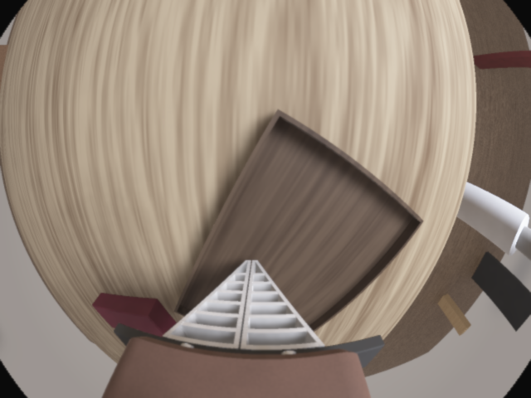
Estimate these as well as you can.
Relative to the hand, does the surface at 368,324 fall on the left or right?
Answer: Right
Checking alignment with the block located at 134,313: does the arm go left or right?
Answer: Left
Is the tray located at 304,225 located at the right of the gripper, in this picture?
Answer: Yes
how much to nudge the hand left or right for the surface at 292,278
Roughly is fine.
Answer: Right 3 cm
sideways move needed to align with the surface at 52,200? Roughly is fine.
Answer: Left 22 cm
